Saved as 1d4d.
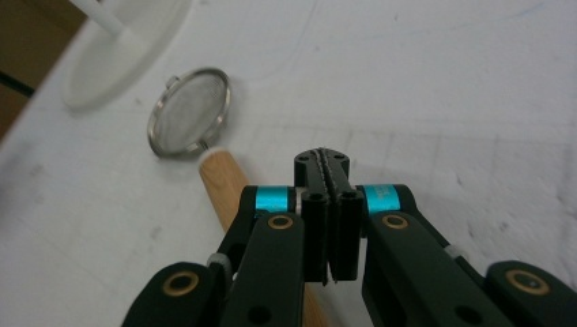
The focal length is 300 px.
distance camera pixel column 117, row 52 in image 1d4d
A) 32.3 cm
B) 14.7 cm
A) 32.3 cm
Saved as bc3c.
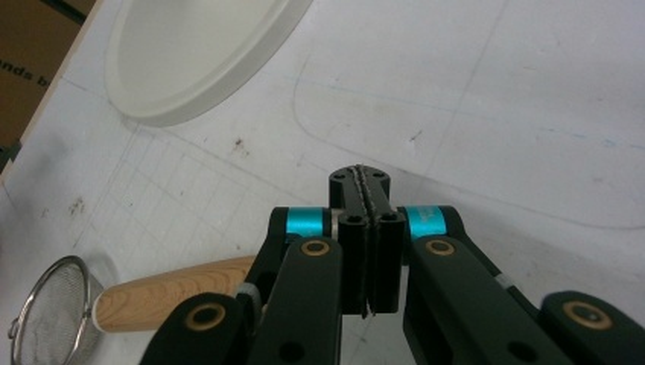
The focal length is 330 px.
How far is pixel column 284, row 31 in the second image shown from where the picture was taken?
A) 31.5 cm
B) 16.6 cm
B) 16.6 cm
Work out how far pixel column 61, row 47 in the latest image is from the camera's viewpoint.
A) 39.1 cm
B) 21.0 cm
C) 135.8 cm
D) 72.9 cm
C) 135.8 cm
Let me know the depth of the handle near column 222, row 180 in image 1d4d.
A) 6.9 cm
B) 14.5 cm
B) 14.5 cm
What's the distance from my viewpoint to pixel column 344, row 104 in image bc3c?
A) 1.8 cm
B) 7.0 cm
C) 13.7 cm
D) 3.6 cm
C) 13.7 cm
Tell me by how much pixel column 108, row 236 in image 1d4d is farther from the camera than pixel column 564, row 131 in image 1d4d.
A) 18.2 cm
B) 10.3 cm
B) 10.3 cm
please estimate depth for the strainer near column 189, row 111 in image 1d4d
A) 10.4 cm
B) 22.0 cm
B) 22.0 cm
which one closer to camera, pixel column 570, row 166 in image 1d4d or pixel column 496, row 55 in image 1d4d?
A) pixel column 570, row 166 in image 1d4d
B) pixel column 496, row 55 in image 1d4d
A) pixel column 570, row 166 in image 1d4d
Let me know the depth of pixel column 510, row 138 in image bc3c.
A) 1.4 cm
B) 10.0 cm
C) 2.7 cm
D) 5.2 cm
B) 10.0 cm
